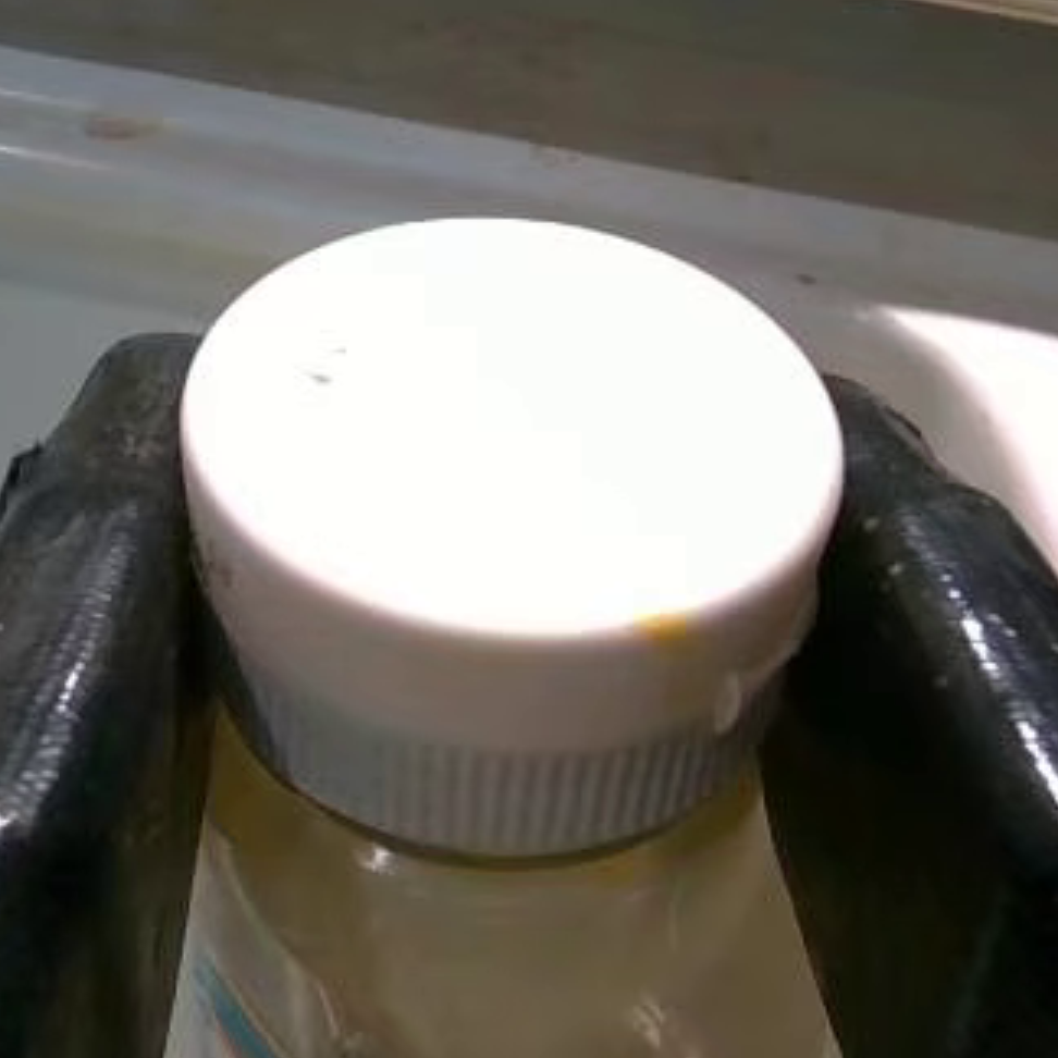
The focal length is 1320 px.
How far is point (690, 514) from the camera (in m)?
0.066
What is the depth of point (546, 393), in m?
0.072
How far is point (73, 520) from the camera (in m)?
0.069
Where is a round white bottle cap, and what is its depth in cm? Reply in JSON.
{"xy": [514, 468], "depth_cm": 6.8}
